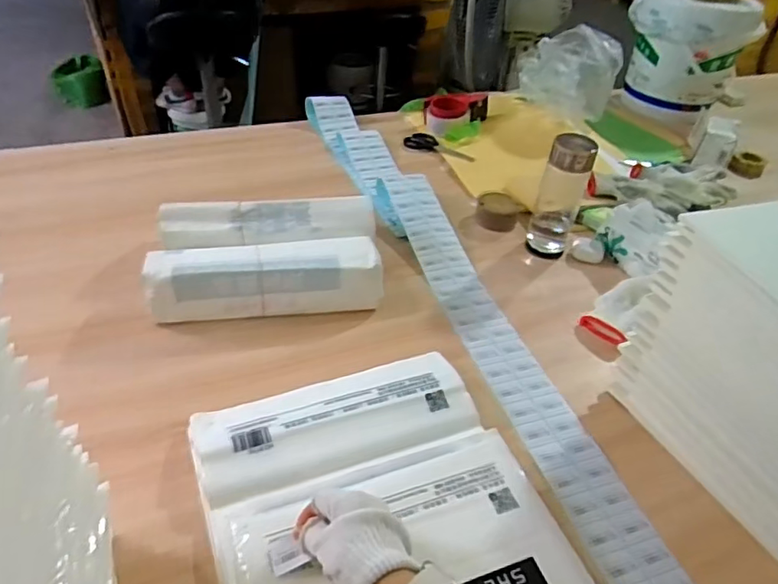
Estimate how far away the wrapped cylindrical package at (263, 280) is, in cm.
75.6
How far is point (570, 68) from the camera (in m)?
1.15
